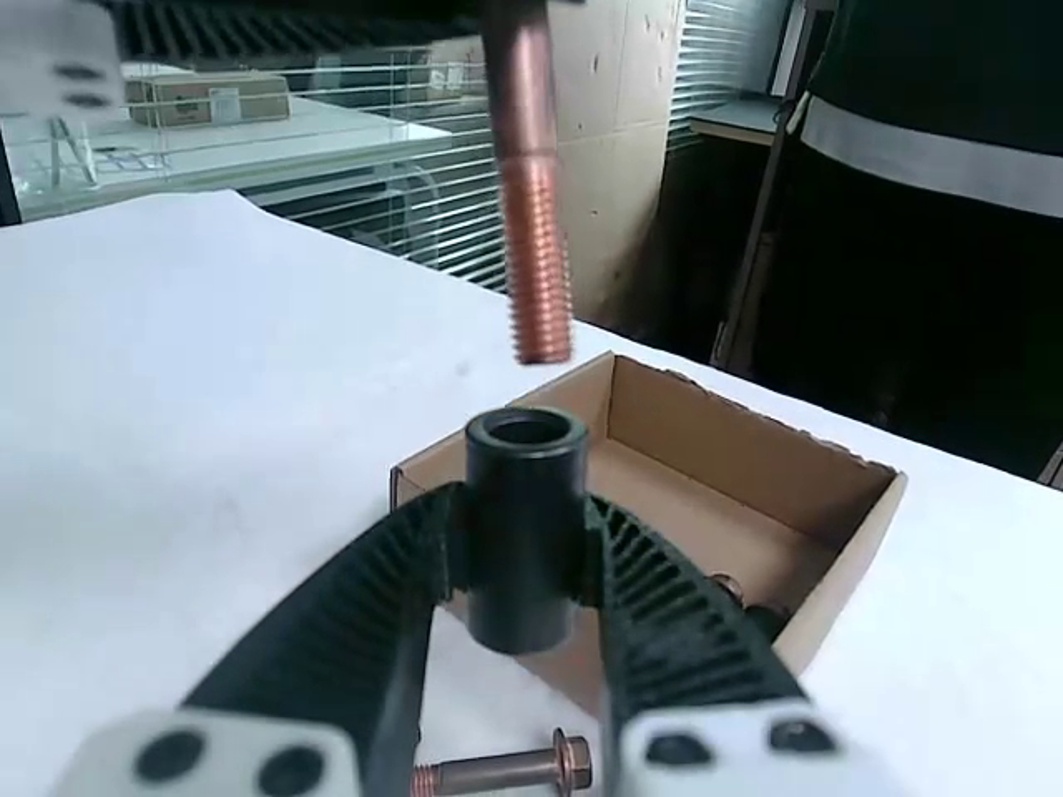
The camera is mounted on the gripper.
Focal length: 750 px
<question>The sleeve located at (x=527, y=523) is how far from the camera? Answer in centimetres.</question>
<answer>12.2 cm.</answer>
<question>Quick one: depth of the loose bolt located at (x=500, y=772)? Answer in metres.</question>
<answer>0.234 m.</answer>
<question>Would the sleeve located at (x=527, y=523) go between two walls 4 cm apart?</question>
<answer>Yes.</answer>
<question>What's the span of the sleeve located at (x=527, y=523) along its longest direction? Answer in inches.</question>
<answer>1.7 in.</answer>
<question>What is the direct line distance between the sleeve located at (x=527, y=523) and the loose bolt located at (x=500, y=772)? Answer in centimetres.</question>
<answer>14.8 cm.</answer>
